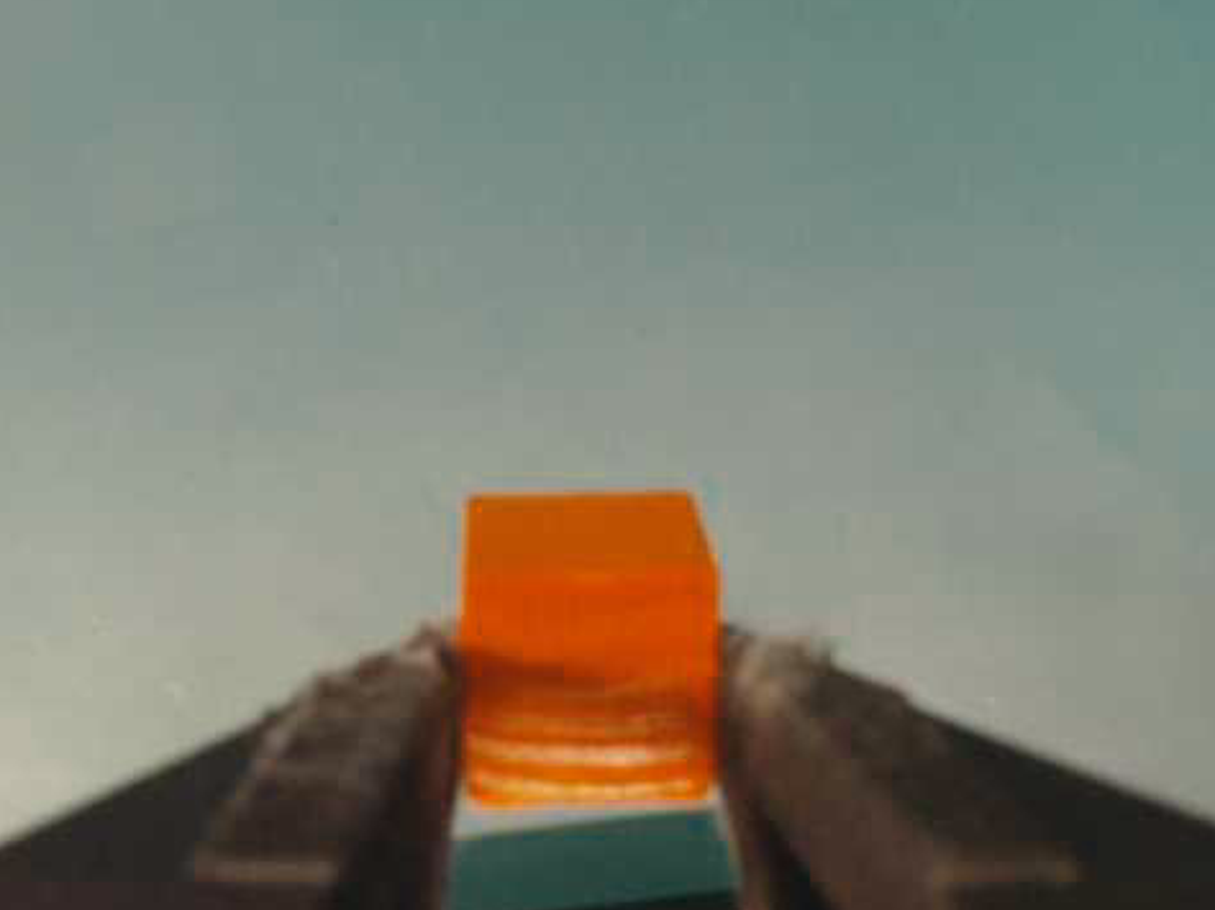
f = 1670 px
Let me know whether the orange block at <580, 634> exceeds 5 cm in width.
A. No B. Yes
A
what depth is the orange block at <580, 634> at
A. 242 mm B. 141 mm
B
